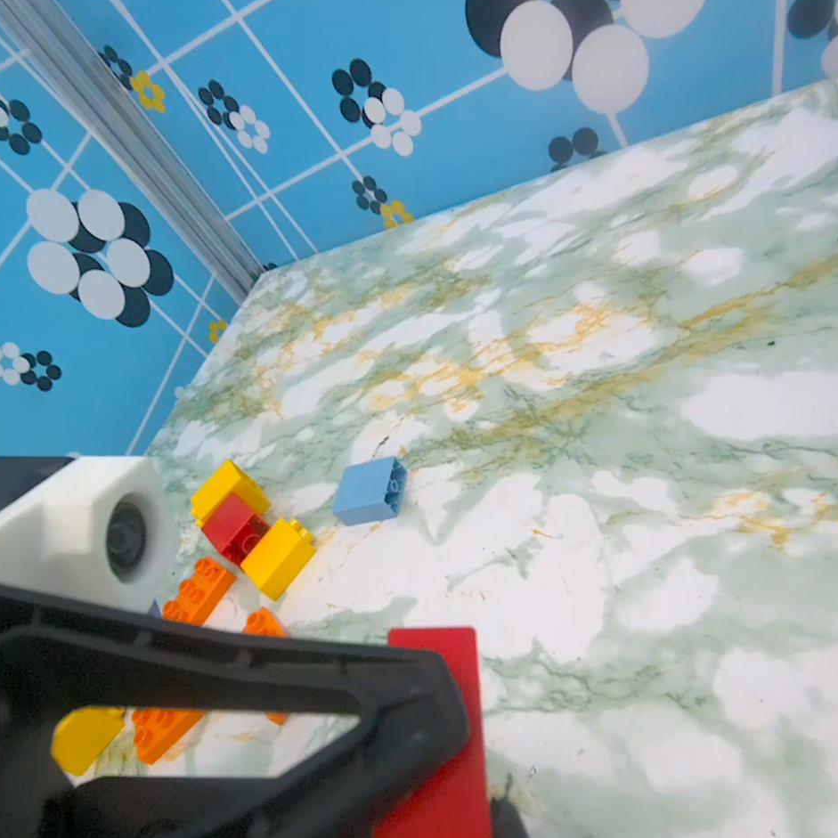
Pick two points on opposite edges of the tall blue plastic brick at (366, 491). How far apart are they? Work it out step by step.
Actual size ≈ 4.1 cm
Edge pixels: (336, 496), (405, 485)
Size in the image = √((405 - 336)² + (496 - 485)²) = 70 px
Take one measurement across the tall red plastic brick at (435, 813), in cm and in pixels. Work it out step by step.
Actual size ≈ 1.3 cm
Edge pixels: (390, 813), (489, 813)
Size in the image = 489 - 390 = 99 px
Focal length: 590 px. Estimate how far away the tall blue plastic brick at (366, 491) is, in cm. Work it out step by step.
Depth = focal length × actual size / size in the image = 590 × 4.1 / 70 = 34.6 cm
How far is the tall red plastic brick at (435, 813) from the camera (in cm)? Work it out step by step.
Depth = focal length × actual size / size in the image = 590 × 1.3 / 99 = 7.7 cm
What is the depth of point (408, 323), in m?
0.469
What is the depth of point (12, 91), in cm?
57.4
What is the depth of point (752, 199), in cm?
34.8
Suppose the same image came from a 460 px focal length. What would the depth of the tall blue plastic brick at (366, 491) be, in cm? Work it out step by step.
Depth = focal length × actual size / size in the image = 460 × 4.1 / 70 = 26.9 cm
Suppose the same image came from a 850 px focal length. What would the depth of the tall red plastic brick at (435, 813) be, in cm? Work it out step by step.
Depth = focal length × actual size / size in the image = 850 × 1.3 / 99 = 11.2 cm
